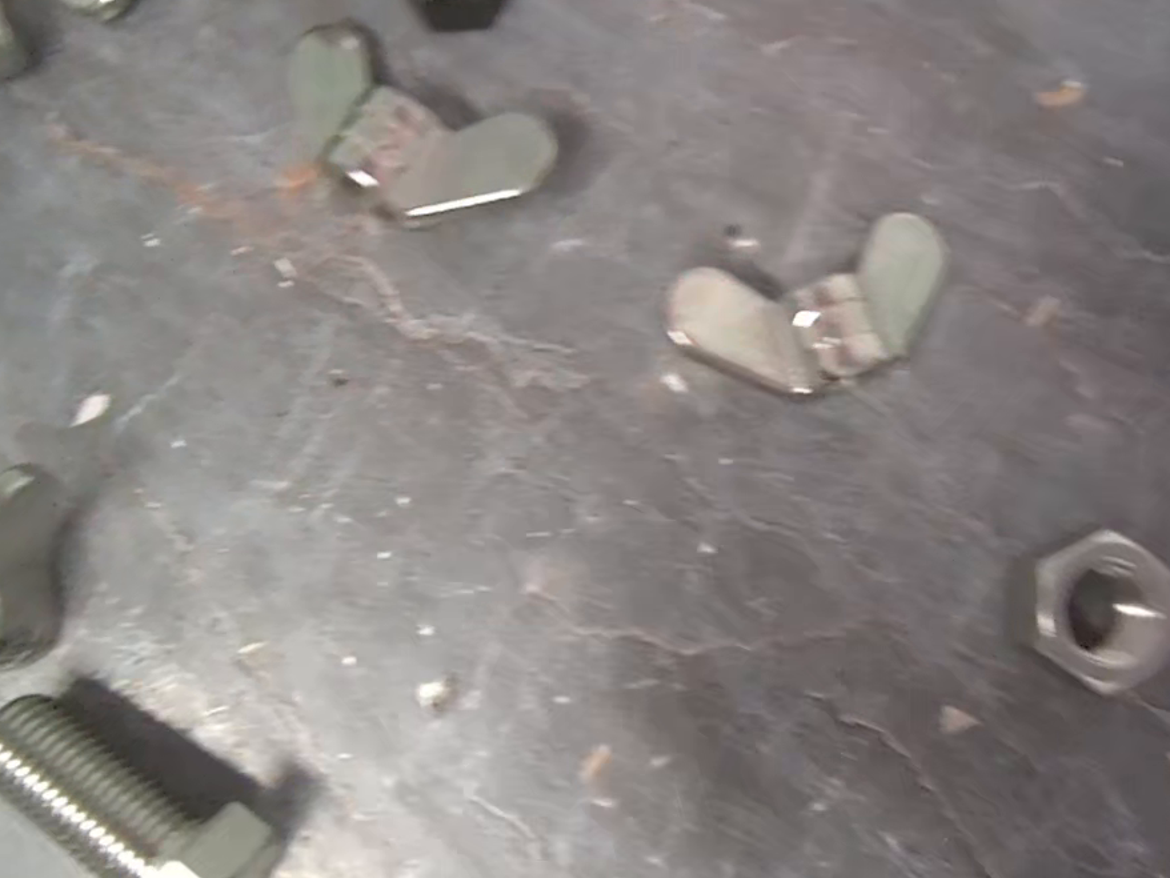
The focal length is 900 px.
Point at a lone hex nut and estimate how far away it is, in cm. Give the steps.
Location: (1108, 606)
Edge pixels: (1061, 669), (1145, 547)
Span in pixels = √((1145 - 1061)² + (669 - 547)²) = 148 px
True span ≈ 2.4 cm
Depth = focal length × true span / span in pixels = 900 × 2.4 / 148 = 14.6 cm
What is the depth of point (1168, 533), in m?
0.166
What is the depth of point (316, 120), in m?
0.161
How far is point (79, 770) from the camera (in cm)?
14.9
